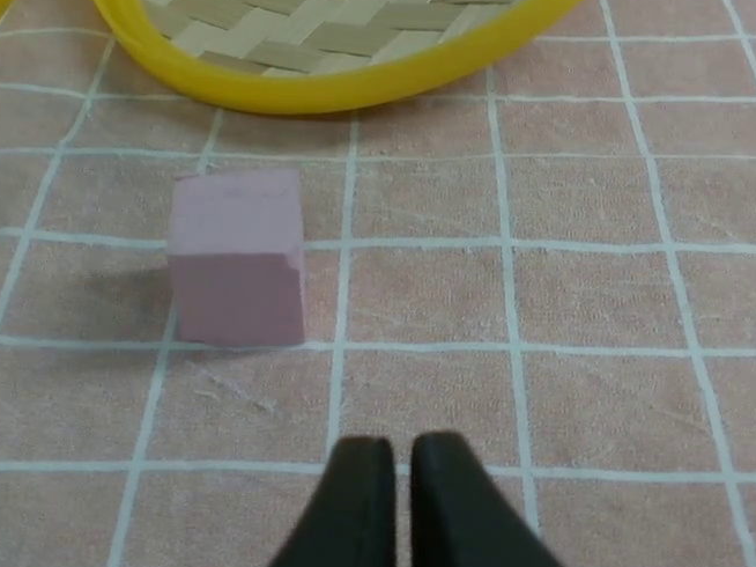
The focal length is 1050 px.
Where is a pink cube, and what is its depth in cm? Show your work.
Pixel: (234, 207)
Edges: (232, 173), (239, 346)
Size in the image = √((239 − 232)² + (346 − 173)²) = 173 px
Physical size ≈ 4.9 cm
Depth = focal length × physical size ÷ size in the image = 1050 × 4.9 ÷ 173 = 29.7 cm
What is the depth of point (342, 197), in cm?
34.2
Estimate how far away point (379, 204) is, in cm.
33.9
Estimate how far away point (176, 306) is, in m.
0.310
